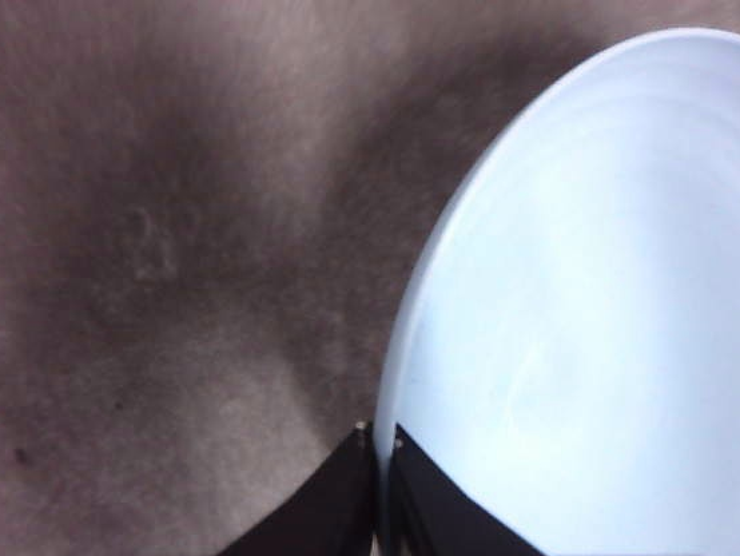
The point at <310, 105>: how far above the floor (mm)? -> 0 millimetres
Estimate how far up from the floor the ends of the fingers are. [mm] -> 65 millimetres
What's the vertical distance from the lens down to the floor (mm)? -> 196 millimetres
